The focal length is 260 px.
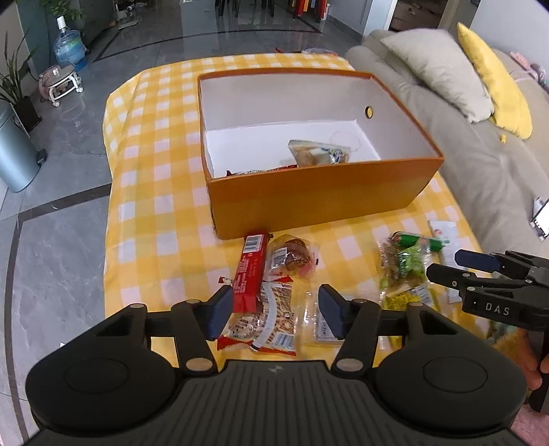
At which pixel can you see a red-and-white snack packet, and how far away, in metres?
[266, 323], 0.225 metres

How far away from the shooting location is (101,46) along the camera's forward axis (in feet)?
5.390

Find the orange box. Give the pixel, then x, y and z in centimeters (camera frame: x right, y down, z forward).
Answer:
[318,195], at (4.7, -3.7, 27.8)

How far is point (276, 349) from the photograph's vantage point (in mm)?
224

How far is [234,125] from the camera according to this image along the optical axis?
1.351 feet

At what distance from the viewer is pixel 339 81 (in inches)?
14.76

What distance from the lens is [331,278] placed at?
307 millimetres

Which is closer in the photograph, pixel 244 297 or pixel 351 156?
pixel 244 297

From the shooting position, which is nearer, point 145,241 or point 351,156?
point 145,241

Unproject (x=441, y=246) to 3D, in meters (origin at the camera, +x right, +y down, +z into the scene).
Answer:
(0.246, 0.026, 0.324)

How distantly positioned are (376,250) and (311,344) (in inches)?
6.11

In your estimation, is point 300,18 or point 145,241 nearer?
point 145,241

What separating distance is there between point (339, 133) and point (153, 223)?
0.350 m

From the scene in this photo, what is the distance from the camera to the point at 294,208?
11.37 inches

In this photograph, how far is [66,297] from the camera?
23.71 inches

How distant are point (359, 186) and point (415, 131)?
0.148 m

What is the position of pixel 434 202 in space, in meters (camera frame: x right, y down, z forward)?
(0.276, -0.047, 0.384)

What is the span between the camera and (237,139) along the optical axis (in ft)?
1.332

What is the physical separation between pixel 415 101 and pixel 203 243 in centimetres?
72.9
